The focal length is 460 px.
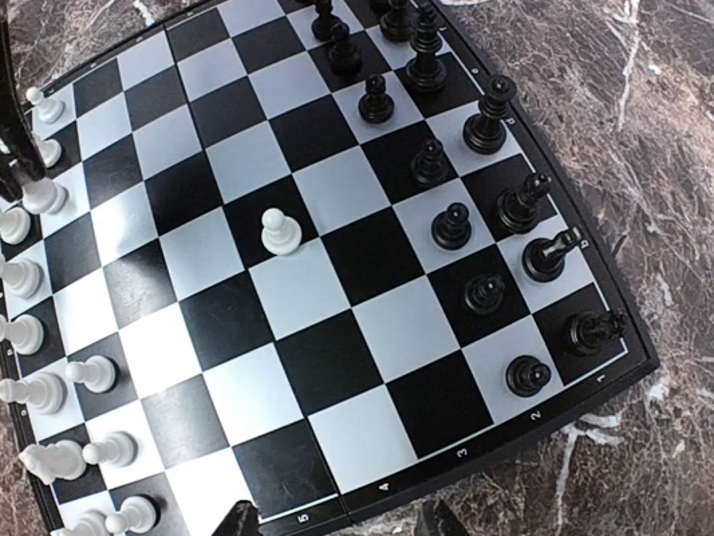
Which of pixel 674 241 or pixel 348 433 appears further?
pixel 674 241

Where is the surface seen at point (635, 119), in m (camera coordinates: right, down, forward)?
(0.151, -0.081, 0.210)

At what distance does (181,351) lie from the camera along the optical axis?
175 mm

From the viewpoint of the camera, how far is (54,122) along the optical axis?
212 mm

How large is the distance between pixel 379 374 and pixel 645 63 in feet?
0.78

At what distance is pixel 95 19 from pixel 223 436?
0.29 metres

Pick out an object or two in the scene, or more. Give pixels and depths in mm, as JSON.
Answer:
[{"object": "white pawn", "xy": [44, 194], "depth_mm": 152}]

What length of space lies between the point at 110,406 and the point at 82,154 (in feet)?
0.42

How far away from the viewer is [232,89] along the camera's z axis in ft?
0.68

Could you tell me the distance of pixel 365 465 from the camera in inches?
6.30

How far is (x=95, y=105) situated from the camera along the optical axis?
214 mm

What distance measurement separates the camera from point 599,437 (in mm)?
171

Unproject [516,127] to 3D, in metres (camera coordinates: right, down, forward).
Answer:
(0.072, -0.063, 0.193)

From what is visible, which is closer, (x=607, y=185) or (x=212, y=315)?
(x=212, y=315)

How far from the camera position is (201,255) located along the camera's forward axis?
0.607 ft

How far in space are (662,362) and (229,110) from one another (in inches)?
9.23

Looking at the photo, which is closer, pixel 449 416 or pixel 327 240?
pixel 449 416

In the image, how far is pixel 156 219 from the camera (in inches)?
7.54
